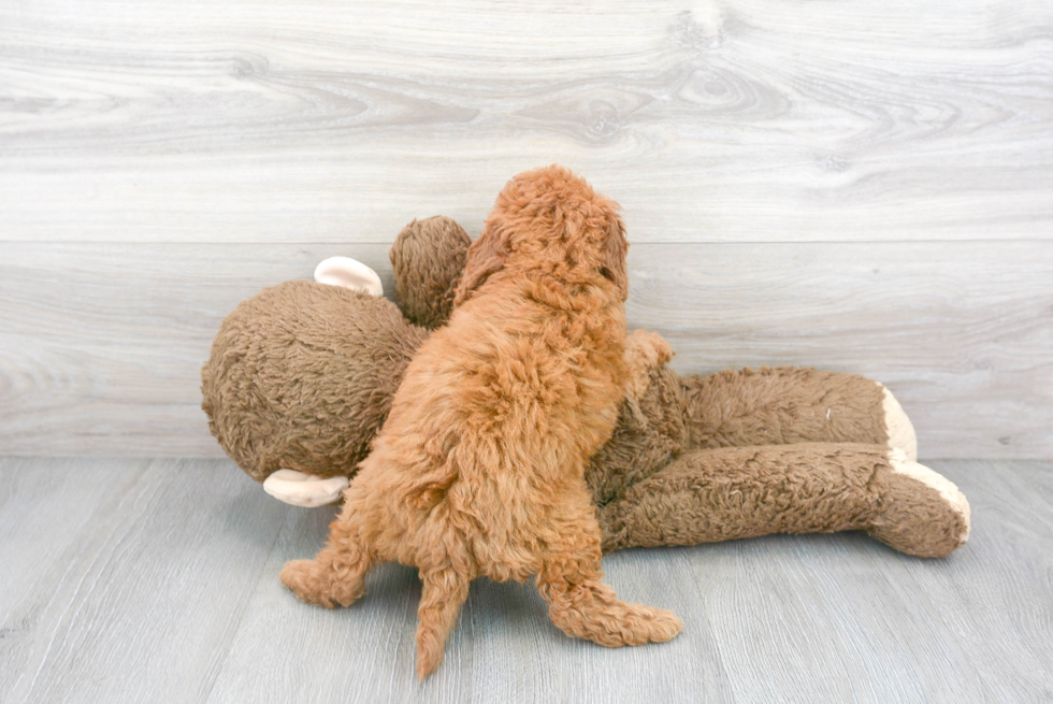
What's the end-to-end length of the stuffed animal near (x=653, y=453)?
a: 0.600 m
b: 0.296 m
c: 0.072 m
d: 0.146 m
a: 0.600 m
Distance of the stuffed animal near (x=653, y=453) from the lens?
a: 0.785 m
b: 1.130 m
a: 0.785 m
